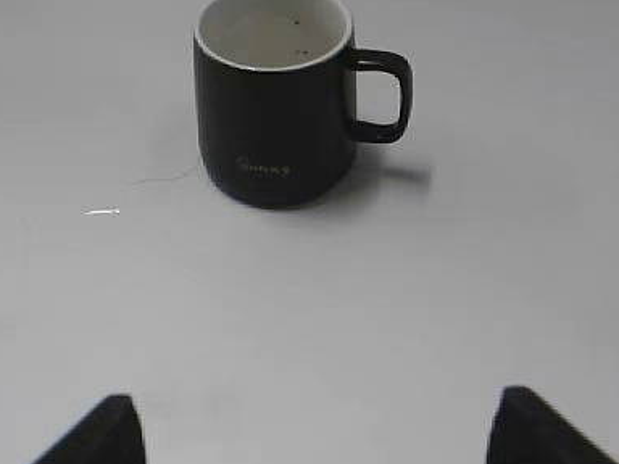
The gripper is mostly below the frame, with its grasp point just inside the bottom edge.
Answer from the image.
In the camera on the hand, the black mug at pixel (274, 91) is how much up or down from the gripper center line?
up by 0.5 cm
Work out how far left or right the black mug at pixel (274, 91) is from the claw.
left by 1.7 cm
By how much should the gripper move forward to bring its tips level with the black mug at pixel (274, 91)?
27.7 cm
